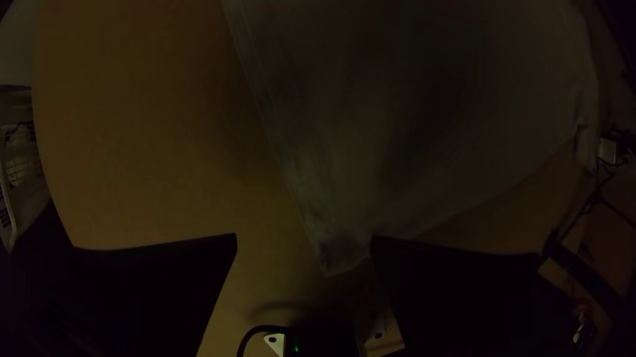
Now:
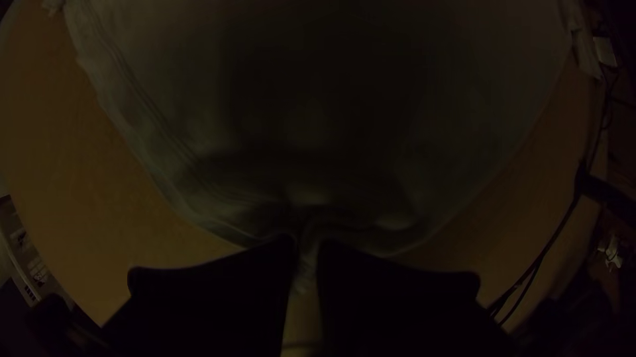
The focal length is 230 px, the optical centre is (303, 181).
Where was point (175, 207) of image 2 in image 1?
[265, 133]
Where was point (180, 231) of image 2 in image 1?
[255, 156]
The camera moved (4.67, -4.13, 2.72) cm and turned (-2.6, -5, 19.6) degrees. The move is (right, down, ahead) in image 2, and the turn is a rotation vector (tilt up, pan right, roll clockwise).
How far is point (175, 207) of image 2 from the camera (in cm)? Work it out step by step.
Same point in image 1: (265, 133)
Lens distortion: too large to triangulate
Estimated depth ≈ 10.6 cm
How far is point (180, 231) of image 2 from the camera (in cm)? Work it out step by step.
Same point in image 1: (255, 156)
Lens distortion: too large to triangulate
Estimated depth ≈ 11.3 cm
